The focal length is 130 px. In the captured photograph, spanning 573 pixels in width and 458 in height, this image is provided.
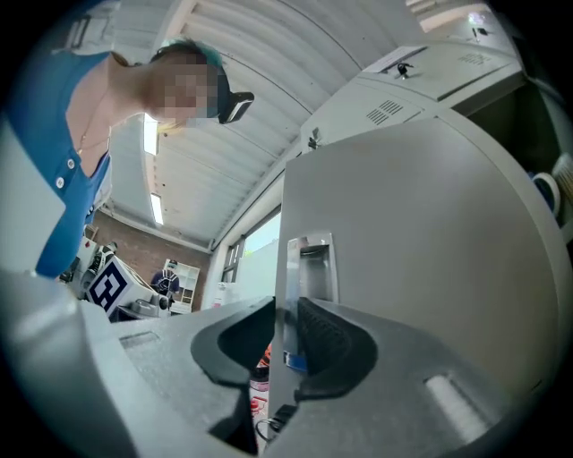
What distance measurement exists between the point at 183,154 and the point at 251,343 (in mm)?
2558

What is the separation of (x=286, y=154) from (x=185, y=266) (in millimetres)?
4286

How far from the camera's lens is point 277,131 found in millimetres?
1490

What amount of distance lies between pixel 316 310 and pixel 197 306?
15.822ft

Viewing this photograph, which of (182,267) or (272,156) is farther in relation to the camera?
(182,267)

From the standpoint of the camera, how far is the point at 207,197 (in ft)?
8.175

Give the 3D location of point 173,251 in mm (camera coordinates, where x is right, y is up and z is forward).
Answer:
(-3634, -710, 3544)

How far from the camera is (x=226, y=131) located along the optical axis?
143.3 cm

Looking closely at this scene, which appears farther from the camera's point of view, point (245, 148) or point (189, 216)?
point (189, 216)

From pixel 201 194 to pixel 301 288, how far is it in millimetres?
2987

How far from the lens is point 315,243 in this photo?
11.5cm

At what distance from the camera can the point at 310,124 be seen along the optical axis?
454 millimetres

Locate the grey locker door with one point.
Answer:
[431,232]

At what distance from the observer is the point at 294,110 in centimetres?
125.1

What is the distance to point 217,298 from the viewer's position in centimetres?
107.6

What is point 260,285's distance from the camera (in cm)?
189.1

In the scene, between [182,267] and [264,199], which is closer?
[264,199]

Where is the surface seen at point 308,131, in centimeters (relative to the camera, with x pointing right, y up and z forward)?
(8.0, 37.3, 44.3)

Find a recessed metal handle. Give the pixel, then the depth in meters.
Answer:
(310, 265), 0.115 meters
